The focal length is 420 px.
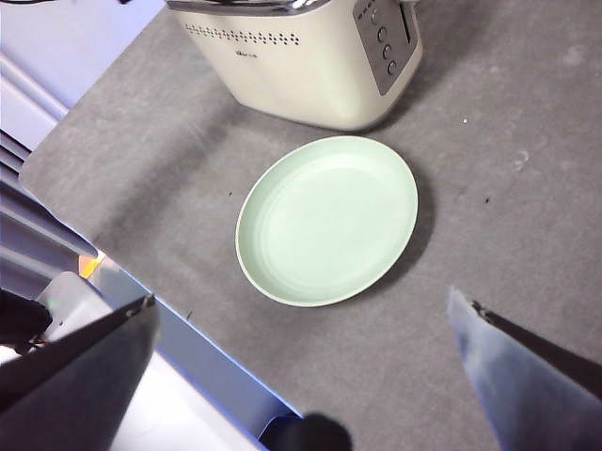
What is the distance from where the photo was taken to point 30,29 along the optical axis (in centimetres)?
118.2

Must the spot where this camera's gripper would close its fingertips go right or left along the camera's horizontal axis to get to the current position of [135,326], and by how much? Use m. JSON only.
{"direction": "left", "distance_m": 0.045}

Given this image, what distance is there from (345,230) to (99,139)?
503 mm

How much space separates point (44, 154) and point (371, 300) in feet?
2.23

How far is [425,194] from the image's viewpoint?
0.43 metres

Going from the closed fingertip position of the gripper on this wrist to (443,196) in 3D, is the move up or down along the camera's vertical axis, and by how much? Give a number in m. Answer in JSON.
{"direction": "up", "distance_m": 0.053}

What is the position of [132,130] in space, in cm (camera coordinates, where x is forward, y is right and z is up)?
(69.5, -28.8, 15.4)

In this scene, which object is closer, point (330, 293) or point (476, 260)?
point (476, 260)

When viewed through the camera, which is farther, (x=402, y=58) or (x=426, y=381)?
(x=402, y=58)

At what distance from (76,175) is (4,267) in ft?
2.98

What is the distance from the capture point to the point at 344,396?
365 millimetres

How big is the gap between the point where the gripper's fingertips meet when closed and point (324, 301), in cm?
25.9

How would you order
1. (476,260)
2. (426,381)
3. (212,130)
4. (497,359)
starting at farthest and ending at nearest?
(212,130)
(476,260)
(426,381)
(497,359)

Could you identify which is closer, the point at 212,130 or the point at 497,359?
the point at 497,359

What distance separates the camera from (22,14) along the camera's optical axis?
114.5 cm

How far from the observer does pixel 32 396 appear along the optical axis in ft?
0.25

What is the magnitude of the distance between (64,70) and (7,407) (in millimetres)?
1492

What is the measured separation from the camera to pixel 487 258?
37.2cm

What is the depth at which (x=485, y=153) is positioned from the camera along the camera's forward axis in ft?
1.39

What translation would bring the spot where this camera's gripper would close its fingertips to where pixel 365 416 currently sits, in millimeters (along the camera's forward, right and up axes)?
(217, 47, -133)

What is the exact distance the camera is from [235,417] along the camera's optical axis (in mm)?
404

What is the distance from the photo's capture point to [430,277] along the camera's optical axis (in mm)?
385

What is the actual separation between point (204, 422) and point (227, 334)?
0.275ft

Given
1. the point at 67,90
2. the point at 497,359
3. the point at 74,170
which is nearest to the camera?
the point at 497,359

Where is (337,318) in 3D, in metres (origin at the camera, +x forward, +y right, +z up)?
(0.402, 0.027, -0.090)

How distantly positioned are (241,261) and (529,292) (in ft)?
0.89

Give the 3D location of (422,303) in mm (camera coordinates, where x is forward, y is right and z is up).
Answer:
(376, 101, -70)
